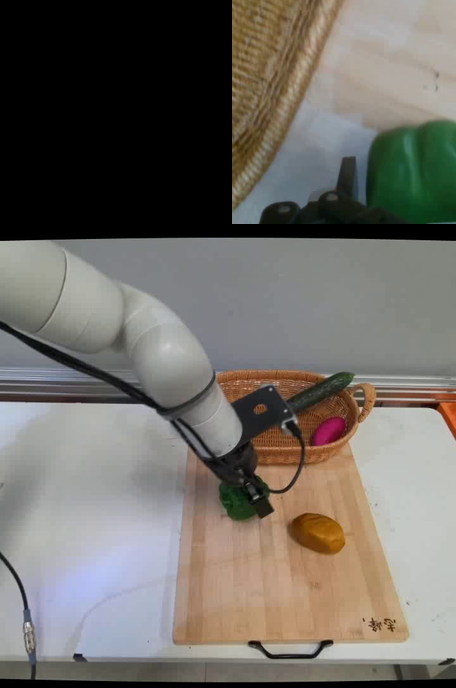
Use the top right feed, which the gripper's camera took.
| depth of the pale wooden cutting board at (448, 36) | 237 mm |
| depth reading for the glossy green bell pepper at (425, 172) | 199 mm |
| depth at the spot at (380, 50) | 244 mm |
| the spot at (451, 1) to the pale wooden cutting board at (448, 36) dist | 23 mm |
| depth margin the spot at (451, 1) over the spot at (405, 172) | 37 mm |
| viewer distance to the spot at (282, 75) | 243 mm |
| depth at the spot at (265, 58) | 247 mm |
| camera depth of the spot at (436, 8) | 240 mm |
